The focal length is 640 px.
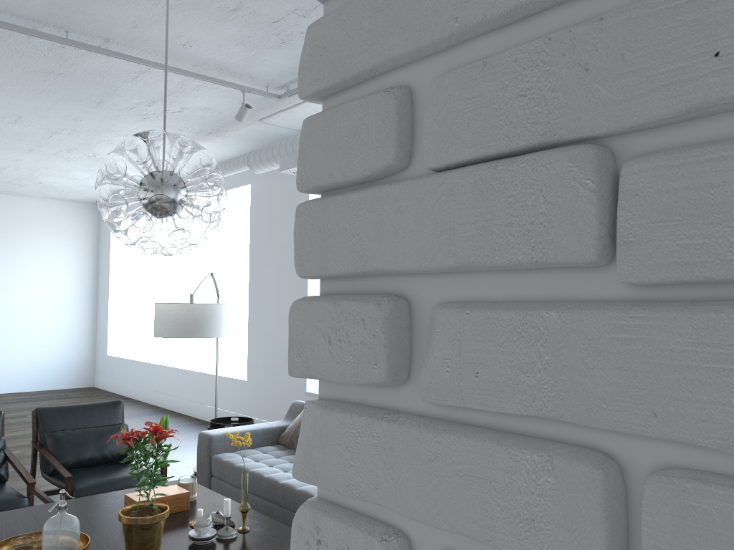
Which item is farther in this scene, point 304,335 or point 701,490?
point 304,335

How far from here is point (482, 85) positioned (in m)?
0.37

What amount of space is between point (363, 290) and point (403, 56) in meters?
0.17

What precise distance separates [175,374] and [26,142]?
3.51m

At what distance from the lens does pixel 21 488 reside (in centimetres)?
499

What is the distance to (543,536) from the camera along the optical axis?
12.8 inches

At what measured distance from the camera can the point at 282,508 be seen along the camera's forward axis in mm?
3810

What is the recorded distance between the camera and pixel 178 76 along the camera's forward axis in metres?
4.93

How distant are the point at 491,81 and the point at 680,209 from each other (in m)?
0.14

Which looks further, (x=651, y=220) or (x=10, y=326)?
(x=10, y=326)

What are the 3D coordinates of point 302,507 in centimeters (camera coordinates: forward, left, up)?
(49, 5, -18)

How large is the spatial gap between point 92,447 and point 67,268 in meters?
7.19

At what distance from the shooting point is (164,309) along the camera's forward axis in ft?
12.1

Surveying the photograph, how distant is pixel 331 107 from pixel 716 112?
293mm

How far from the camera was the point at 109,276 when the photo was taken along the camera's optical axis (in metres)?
10.8

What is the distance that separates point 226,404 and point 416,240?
759 cm

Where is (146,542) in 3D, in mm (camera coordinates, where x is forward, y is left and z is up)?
(2644, 917, -1114)

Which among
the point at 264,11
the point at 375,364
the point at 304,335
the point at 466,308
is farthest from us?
the point at 264,11

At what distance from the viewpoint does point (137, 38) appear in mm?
4223

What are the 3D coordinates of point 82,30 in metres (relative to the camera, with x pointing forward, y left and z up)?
(4.11, 1.84, 1.58)

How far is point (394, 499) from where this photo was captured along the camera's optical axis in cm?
41

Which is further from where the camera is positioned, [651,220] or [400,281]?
[400,281]

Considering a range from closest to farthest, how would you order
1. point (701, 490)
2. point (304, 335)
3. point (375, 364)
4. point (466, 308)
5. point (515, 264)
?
point (701, 490) → point (515, 264) → point (466, 308) → point (375, 364) → point (304, 335)
